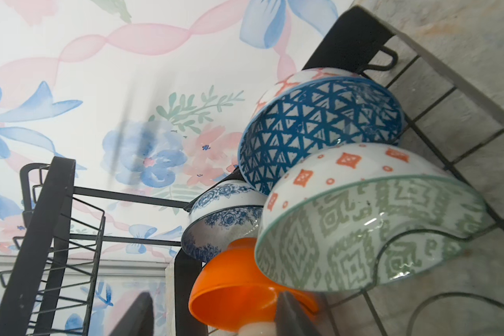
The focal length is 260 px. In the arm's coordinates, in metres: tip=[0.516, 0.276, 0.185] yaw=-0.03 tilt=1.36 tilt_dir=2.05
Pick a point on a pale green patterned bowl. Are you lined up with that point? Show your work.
Pale green patterned bowl: pixel (369, 216)
Going straight down, the gripper lands at: (471, 314)
Error right in the image ≈ -0.026 m
Error up in the image ≈ 0.059 m
Image right, in the arm's axes = (cos(yaw), sin(yaw)) = (cos(-0.03), sin(-0.03)) = (1.000, -0.030)
Image up, in the arm's axes = (-sin(yaw), cos(yaw)) = (0.030, 1.000)
Move = error right * image right + error up * image up = -0.026 * (1.000, -0.030) + 0.059 * (0.030, 1.000) = (-0.024, 0.060) m
Target = tip + move = (0.516, 0.276) + (-0.024, 0.060) = (0.492, 0.336) m
Distance to move = sqrt((-0.024)^2 + 0.060^2) = 0.065 m
Lined up (within 0.02 m)? 0.065 >= 0.02, so no
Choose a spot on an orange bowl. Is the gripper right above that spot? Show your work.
Orange bowl: pixel (232, 296)
Going straight down, the gripper lands at: (471, 314)
Error right in the image ≈ -0.162 m
Error up in the image ≈ 0.020 m
Image right, in the arm's axes = (cos(yaw), sin(yaw)) = (cos(-0.03), sin(-0.03)) = (1.000, -0.030)
Image up, in the arm's axes = (-sin(yaw), cos(yaw)) = (0.030, 1.000)
Move = error right * image right + error up * image up = -0.162 * (1.000, -0.030) + 0.020 * (0.030, 1.000) = (-0.161, 0.025) m
Target = tip + move = (0.516, 0.276) + (-0.161, 0.025) = (0.355, 0.301) m
Distance to move = sqrt((-0.161)^2 + 0.025^2) = 0.163 m
Lined up (within 0.02 m)? 0.163 >= 0.02, so no
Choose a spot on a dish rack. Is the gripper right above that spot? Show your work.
Dish rack: pixel (33, 298)
Going straight down, the gripper lands at: (471, 314)
Error right in the image ≈ -0.116 m
Error up in the image ≈ 0.011 m
Image right, in the arm's axes = (cos(yaw), sin(yaw)) = (cos(-0.03), sin(-0.03)) = (1.000, -0.030)
Image up, in the arm's axes = (-sin(yaw), cos(yaw)) = (0.030, 1.000)
Move = error right * image right + error up * image up = -0.116 * (1.000, -0.030) + 0.011 * (0.030, 1.000) = (-0.116, 0.014) m
Target = tip + move = (0.516, 0.276) + (-0.116, 0.014) = (0.400, 0.290) m
Distance to move = sqrt((-0.116)^2 + 0.014^2) = 0.117 m
Lined up (within 0.02 m)? 0.117 >= 0.02, so no
